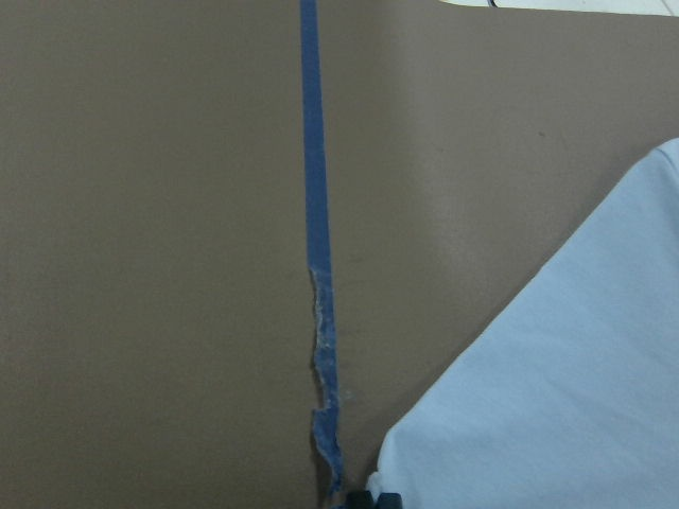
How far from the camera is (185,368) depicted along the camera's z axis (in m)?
0.181

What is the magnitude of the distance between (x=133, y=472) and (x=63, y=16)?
26.1 centimetres

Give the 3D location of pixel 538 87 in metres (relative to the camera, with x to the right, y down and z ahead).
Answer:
(0.115, -0.098, 0.285)

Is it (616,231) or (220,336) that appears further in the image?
(616,231)

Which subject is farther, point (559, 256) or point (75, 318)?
point (559, 256)

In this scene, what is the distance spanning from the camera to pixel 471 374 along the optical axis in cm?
18.7

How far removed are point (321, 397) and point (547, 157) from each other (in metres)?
0.171

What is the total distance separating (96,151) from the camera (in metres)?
0.233

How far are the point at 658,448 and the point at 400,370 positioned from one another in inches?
3.84

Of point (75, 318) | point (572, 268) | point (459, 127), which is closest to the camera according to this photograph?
point (75, 318)

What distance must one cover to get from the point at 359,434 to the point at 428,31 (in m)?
0.244

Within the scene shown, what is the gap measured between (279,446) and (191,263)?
83mm

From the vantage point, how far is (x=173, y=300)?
195 mm

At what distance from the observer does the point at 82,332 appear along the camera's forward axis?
18.6 centimetres

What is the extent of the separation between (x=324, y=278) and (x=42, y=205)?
12.7 cm

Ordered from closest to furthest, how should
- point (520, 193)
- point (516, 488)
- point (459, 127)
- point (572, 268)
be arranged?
point (516, 488), point (572, 268), point (520, 193), point (459, 127)

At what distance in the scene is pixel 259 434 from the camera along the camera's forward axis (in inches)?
6.74

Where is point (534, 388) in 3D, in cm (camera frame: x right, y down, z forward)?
(7.3, 5.0, 18.7)

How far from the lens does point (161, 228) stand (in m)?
0.213

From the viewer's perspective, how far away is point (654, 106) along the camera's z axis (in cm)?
28.5

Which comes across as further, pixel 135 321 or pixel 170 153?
pixel 170 153

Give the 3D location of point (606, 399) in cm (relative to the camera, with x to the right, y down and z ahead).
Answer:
(10.1, 5.4, 18.8)

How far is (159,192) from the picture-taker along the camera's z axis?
223 millimetres
